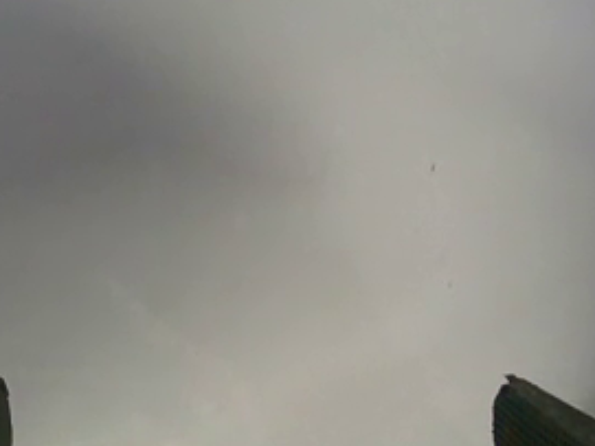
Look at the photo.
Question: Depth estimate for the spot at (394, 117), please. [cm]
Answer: 22.0 centimetres

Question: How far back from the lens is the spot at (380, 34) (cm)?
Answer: 21.5 centimetres

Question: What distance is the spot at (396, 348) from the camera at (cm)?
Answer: 22.8 centimetres

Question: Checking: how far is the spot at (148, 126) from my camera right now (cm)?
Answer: 17.5 centimetres

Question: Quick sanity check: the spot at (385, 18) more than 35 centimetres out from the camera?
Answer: nope

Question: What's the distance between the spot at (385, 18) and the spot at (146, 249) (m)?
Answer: 0.085 metres

